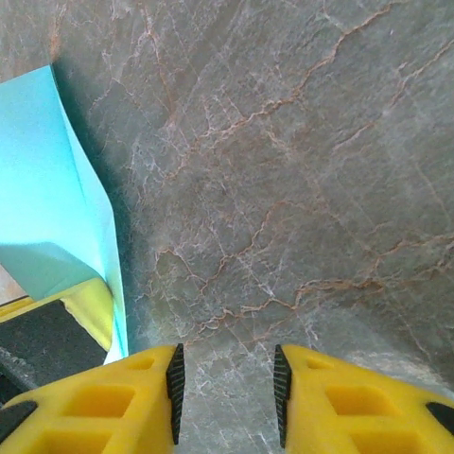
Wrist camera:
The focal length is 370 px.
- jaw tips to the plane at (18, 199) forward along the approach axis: 4.3 in.
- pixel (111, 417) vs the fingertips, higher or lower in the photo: Lower.
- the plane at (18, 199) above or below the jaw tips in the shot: Above.
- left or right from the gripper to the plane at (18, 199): Left.
